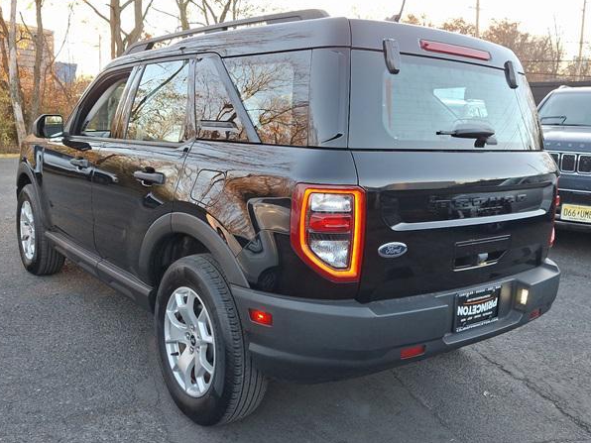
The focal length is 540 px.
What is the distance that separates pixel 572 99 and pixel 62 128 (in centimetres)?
633

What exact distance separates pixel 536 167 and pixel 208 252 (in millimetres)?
1738

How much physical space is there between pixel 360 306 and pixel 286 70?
1084 mm

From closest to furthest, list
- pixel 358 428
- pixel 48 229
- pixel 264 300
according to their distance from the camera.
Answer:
1. pixel 264 300
2. pixel 358 428
3. pixel 48 229

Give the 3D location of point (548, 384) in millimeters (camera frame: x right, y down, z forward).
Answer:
(1504, 966, 3206)

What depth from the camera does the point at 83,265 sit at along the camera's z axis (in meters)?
3.81

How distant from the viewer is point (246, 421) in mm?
2700

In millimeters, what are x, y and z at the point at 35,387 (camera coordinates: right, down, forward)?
(-1428, 914, 2930)

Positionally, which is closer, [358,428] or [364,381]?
[358,428]

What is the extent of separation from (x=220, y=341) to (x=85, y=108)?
253cm

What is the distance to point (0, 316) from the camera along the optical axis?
3.90 m

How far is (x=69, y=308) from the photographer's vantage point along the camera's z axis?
13.4ft

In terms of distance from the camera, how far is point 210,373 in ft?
8.35

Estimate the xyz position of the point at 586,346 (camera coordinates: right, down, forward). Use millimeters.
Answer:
(2014, 865, 3742)

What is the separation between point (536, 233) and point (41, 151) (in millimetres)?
3838

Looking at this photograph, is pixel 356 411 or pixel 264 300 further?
pixel 356 411

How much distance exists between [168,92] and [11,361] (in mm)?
1873

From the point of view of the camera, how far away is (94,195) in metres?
3.56

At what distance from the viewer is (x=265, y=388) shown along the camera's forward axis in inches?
97.6

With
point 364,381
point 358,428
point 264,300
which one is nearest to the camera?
point 264,300

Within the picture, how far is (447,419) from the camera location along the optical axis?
279 cm

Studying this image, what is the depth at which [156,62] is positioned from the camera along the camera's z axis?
130 inches

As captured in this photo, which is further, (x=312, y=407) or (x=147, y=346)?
(x=147, y=346)
